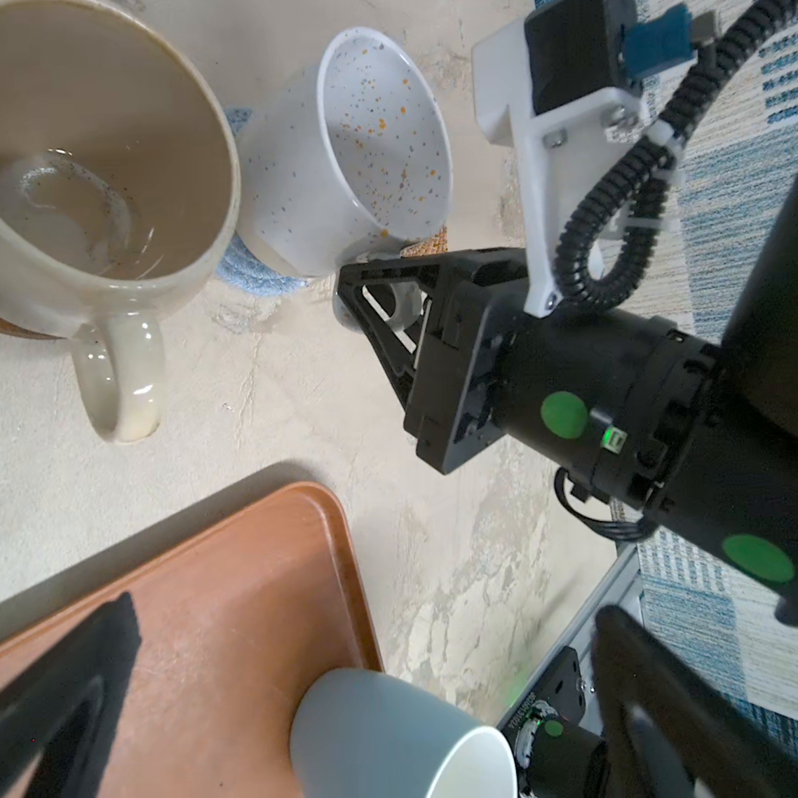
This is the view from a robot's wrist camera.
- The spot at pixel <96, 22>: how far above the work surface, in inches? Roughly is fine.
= 4
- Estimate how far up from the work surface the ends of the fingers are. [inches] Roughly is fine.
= 7
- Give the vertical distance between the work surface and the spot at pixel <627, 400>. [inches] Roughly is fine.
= 8
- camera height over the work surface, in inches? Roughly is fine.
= 10
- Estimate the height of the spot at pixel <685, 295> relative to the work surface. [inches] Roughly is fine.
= 4
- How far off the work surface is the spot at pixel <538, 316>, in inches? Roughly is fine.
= 7
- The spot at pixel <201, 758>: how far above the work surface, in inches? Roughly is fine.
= 0
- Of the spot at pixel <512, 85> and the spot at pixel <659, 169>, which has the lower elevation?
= spot at pixel <512, 85>
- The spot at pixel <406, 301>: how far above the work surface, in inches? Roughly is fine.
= 4
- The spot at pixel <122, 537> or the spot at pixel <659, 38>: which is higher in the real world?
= spot at pixel <659, 38>
